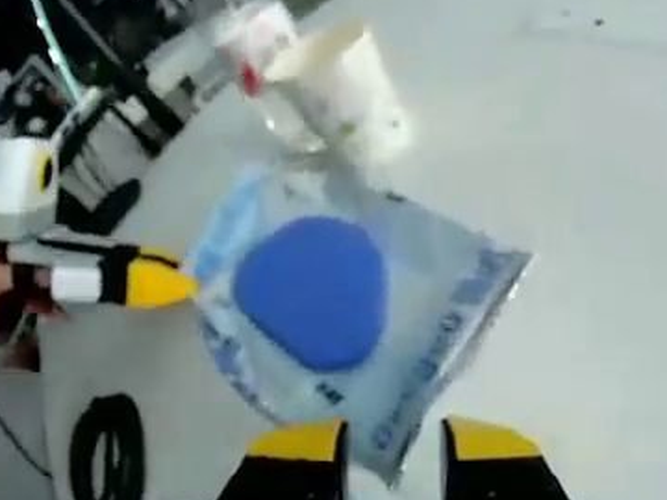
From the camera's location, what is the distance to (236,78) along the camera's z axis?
253 millimetres

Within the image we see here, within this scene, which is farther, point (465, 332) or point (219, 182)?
point (219, 182)

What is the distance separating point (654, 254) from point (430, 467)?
12.3 cm

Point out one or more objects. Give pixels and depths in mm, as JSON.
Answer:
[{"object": "cup", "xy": [349, 87], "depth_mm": 199}]

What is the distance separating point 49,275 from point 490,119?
0.941 ft

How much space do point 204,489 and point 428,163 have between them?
22.3 centimetres

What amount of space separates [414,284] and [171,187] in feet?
1.177

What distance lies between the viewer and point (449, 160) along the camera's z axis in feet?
0.699

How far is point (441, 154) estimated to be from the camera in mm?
219

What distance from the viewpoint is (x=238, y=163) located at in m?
0.360

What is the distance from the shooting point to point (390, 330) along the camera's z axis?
0.162 metres

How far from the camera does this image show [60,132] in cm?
43.9

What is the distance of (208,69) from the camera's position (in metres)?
1.685

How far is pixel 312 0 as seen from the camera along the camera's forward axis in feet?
13.007

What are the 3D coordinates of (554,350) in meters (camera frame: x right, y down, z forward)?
(0.081, 0.038, 0.126)

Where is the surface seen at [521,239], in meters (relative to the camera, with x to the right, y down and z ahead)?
(0.083, -0.004, 0.160)

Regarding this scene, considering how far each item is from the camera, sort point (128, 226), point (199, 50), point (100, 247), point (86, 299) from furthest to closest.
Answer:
point (199, 50) > point (128, 226) > point (100, 247) > point (86, 299)

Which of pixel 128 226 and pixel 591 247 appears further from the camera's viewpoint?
pixel 128 226
